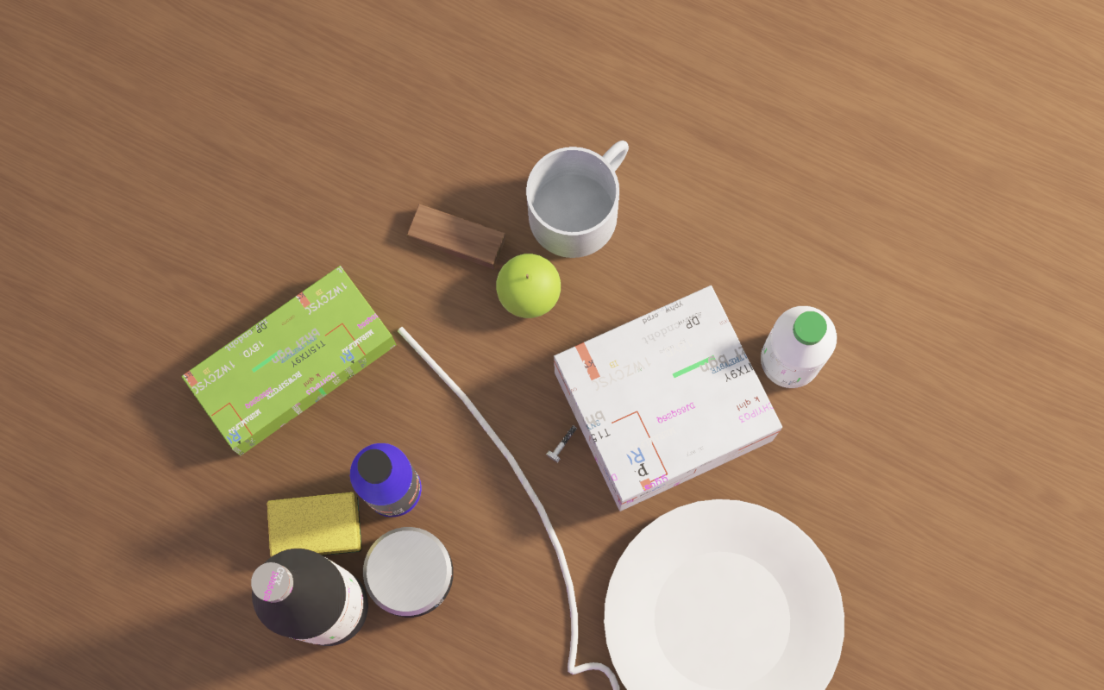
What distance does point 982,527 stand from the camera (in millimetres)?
1503

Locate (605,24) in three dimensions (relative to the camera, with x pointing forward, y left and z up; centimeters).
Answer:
(163.1, -5.7, 34.2)

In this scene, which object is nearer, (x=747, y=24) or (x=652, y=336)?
(x=652, y=336)

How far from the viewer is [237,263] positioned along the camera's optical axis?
1.575m

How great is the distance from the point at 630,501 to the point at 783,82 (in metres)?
0.482

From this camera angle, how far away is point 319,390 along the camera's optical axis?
151.1cm

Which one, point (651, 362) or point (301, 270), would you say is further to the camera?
point (301, 270)

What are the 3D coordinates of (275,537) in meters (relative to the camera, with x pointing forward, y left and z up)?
(1.478, 0.267, -0.186)

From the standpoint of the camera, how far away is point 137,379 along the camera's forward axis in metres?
1.548

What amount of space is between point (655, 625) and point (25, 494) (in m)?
0.637

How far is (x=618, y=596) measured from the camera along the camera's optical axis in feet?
4.832

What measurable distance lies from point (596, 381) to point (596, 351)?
0.097ft

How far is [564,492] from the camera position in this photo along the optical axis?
1.516 meters

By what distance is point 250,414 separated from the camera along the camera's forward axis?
4.910ft

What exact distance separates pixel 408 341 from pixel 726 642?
43.3 cm

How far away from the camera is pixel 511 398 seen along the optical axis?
5.048ft
